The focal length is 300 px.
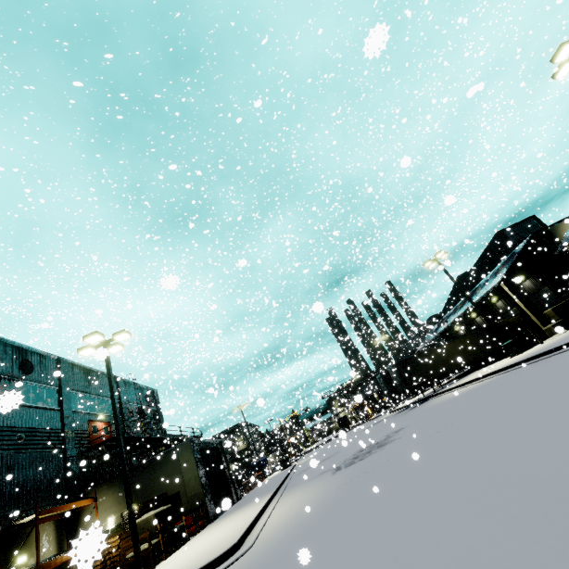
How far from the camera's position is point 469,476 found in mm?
4961

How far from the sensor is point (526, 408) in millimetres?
7290

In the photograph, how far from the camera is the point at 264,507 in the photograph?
13021mm

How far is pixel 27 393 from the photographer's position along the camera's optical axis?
19.9m

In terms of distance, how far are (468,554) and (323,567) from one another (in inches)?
98.6

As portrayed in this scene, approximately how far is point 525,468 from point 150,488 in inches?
863

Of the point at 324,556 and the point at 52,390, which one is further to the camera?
the point at 52,390

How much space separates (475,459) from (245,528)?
25.1 feet

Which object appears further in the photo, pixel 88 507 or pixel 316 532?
pixel 88 507

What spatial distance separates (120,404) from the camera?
96.7ft

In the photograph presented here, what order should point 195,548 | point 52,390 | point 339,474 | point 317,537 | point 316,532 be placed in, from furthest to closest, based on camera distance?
point 52,390 → point 339,474 → point 195,548 → point 316,532 → point 317,537

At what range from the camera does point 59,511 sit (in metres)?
16.1

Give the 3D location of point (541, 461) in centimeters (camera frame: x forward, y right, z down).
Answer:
(411, 359, 247)

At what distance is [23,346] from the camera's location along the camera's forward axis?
20844 mm

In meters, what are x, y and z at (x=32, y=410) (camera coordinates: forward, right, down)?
(19.61, -16.34, 8.17)

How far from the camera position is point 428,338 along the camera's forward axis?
4319 centimetres

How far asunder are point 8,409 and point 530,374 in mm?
15760

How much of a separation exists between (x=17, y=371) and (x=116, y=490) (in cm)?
1012

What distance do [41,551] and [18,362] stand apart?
11.0 m

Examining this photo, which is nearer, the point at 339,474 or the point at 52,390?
the point at 339,474

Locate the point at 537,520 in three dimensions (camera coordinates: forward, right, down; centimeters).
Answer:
(295, 254, 236)

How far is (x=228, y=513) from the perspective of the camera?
18.2 m

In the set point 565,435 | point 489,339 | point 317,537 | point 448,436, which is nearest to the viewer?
point 565,435
